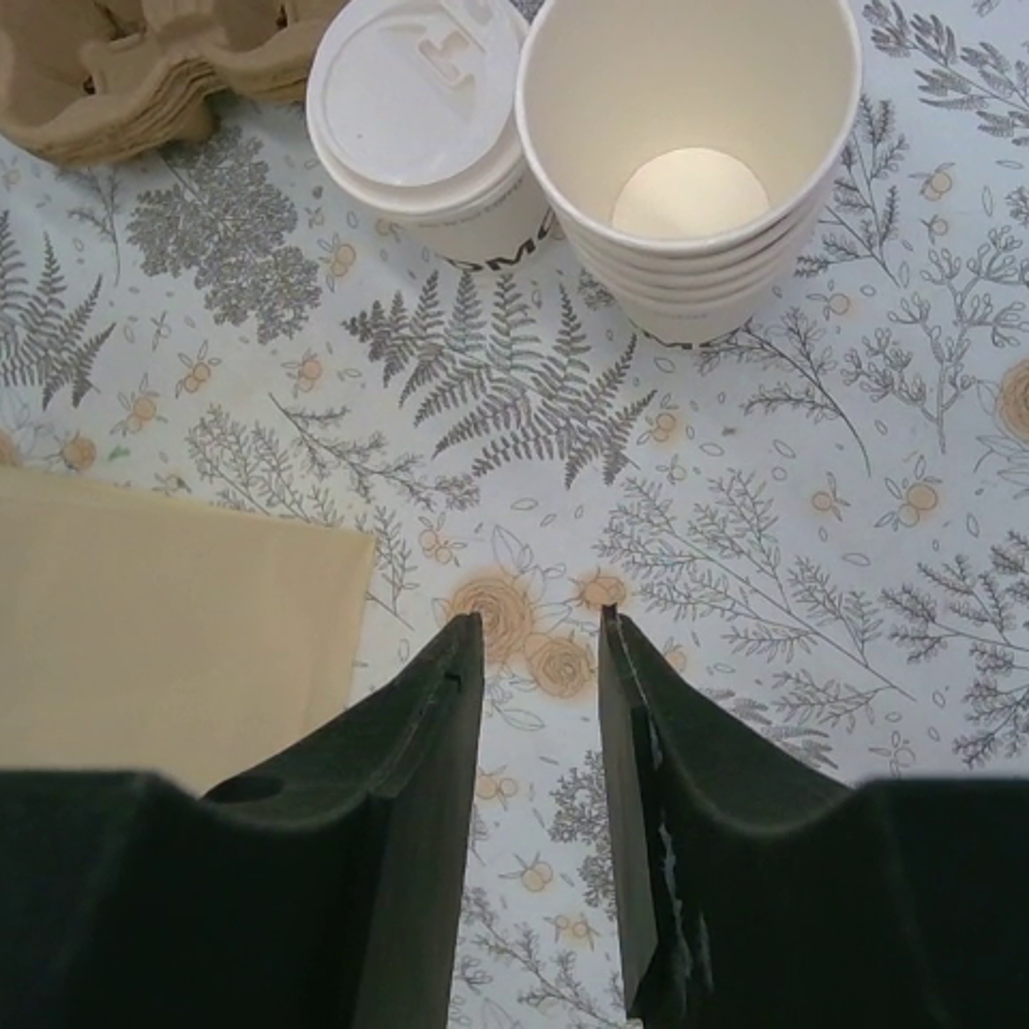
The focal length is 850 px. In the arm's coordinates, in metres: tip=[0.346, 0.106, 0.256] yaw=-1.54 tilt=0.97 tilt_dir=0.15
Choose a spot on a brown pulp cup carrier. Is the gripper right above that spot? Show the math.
Brown pulp cup carrier: at (86, 80)
Where the gripper would land: (634, 610)
Gap right in the image ≈ -0.273 m
Gap up in the image ≈ 0.267 m
Image right, in the arm's axes = (cos(yaw), sin(yaw)) = (cos(-1.54), sin(-1.54)) = (0.031, -1.000)
Image up, in the arm's axes = (-sin(yaw), cos(yaw)) = (1.000, 0.031)
Move = gap right × image right + gap up × image up = -0.273 × (0.031, -1.000) + 0.267 × (1.000, 0.031) = (0.259, 0.281) m
Target = tip + move = (0.346, 0.106) + (0.259, 0.281) = (0.605, 0.387) m
Length of the move = √(0.259² + 0.281²) = 0.382 m
Lined up (within 0.02 m)? 0.382 ≥ 0.02, so no
